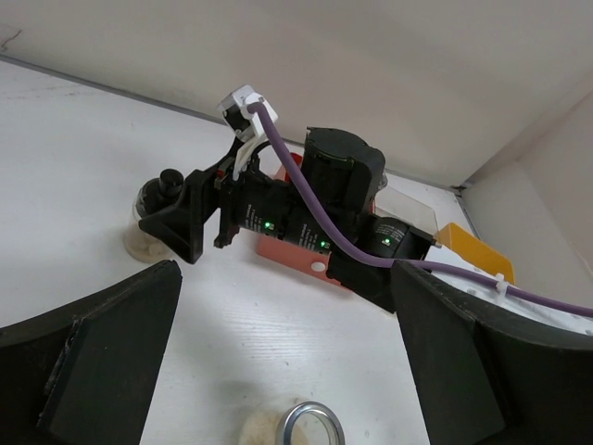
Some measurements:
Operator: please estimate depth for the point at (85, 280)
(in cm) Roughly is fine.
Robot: The camera is 41 cm from the point at (85, 280).
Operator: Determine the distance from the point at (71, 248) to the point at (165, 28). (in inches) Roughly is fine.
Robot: approx 14 in
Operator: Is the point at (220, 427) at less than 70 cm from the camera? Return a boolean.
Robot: true
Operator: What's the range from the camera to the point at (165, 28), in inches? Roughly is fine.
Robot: Close to 22 in.
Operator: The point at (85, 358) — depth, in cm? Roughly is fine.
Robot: 8 cm, roughly.
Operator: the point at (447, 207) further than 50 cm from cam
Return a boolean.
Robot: true
